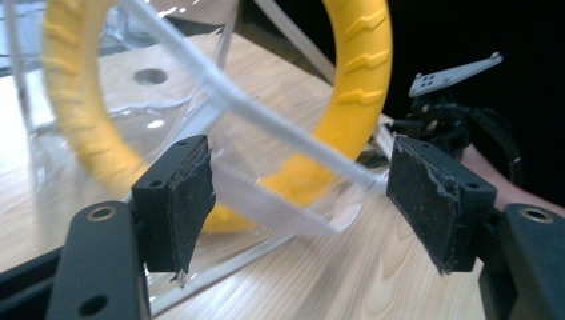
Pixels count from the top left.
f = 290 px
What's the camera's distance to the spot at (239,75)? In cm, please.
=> 50.6 cm
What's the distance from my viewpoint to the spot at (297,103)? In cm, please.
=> 48.6 cm
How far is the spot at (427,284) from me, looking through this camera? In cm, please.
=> 29.0 cm
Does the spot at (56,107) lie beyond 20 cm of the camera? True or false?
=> true
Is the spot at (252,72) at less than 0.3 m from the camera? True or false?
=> false
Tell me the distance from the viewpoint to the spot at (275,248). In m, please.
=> 0.280 m
